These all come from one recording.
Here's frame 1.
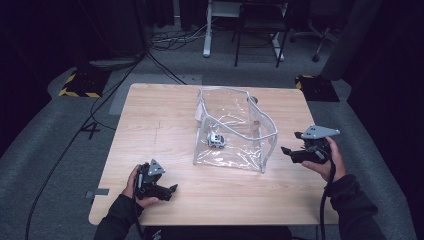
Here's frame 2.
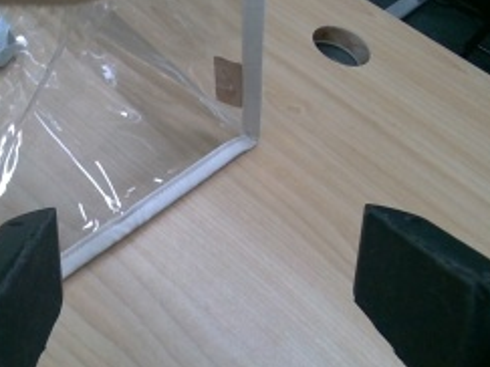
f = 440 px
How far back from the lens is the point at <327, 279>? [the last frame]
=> 9.7 inches.
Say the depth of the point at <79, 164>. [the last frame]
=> 9.3 inches.
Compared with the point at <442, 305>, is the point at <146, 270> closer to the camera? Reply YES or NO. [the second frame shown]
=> NO.
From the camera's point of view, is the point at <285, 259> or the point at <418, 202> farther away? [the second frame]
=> The point at <418, 202>.
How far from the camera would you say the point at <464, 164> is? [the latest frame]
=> 13.2 inches.
